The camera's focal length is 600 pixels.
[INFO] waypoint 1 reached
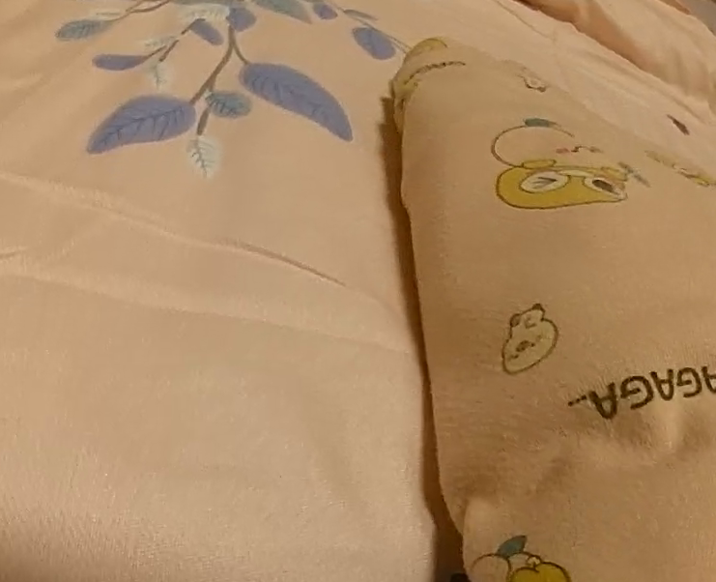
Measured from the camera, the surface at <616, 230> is 138 millimeters away.
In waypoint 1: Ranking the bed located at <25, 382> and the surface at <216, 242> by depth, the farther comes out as the surface at <216, 242>.
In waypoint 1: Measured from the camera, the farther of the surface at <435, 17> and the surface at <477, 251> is the surface at <435, 17>.
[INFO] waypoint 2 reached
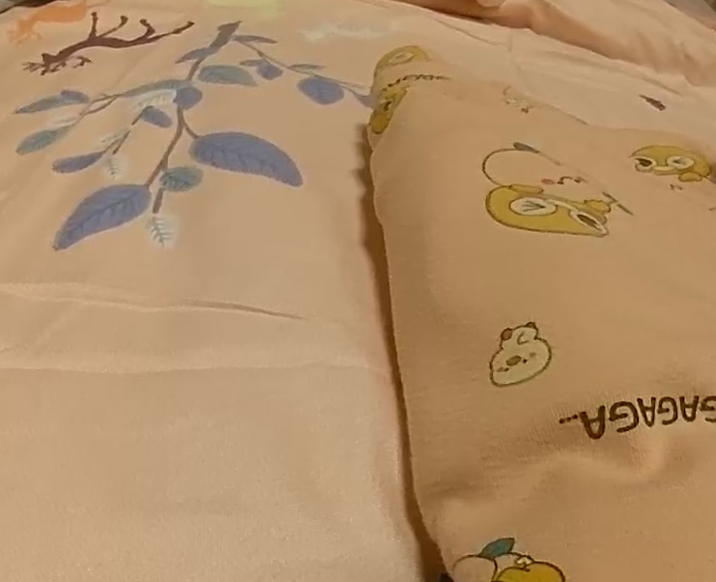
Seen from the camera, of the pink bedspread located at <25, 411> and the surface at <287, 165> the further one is the surface at <287, 165>.
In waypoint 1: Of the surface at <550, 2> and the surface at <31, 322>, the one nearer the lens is the surface at <31, 322>.
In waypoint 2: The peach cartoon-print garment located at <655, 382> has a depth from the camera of 106 millimeters.
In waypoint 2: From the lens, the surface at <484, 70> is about 382 millimeters away.
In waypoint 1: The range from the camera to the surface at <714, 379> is 103 millimeters.
